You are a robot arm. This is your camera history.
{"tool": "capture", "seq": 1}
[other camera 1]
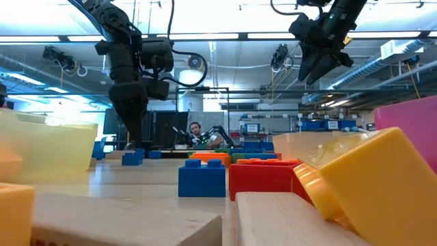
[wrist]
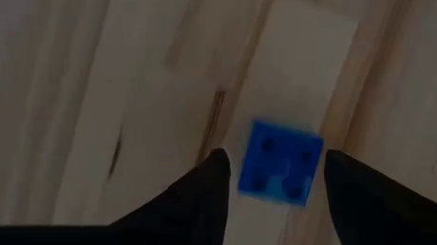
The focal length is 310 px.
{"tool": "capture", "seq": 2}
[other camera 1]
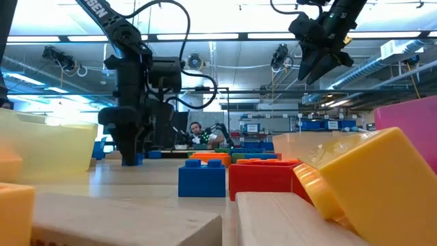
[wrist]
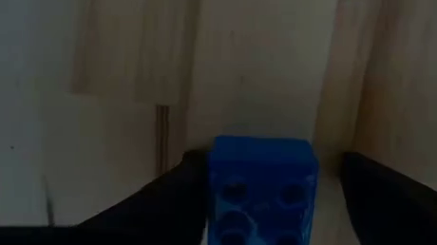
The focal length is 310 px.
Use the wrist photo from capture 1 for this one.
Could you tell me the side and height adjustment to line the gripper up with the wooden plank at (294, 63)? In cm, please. 0.9cm right, 2.7cm up
